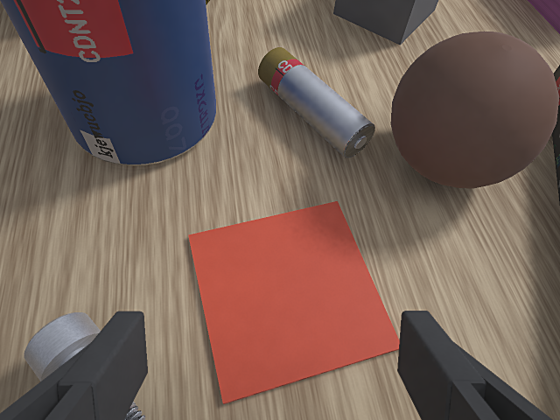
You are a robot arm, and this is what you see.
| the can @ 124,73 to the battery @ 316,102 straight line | 9 centimetres |
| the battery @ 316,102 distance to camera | 20 centimetres |
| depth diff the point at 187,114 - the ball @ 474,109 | 3 centimetres |
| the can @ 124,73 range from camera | 15 centimetres |
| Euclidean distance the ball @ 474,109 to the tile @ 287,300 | 10 centimetres |
